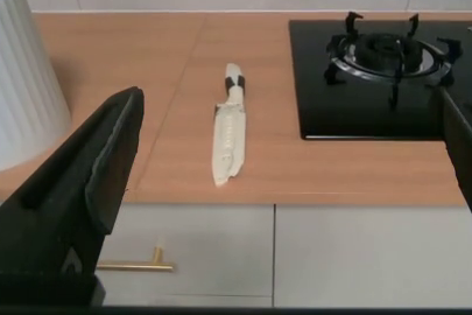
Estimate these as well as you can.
<question>Measure the width of the knife from the image. (Unit: inches)</question>
<answer>1.6 inches.</answer>
<question>From the camera, how far is the knife in inches?</question>
<answer>18.0 inches.</answer>
